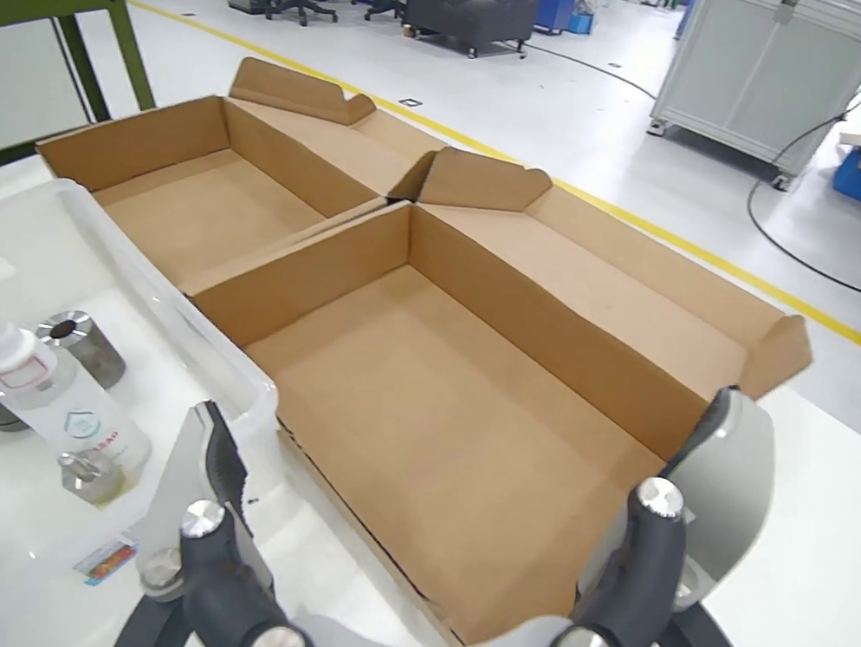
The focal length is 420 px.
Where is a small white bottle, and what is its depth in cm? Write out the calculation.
Location: (42, 383)
Edge pixels: (25, 421), (79, 363)
Size in the image = √((79 - 25)² + (421 - 363)²) = 79 px
True size ≈ 4.0 cm
Depth = focal length · true size / size in the image = 420 · 4.0 / 79 = 21.3 cm
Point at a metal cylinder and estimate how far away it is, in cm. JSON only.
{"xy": [69, 330], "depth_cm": 29.1}
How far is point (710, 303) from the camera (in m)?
0.45
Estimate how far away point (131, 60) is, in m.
0.61
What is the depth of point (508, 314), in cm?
37.4
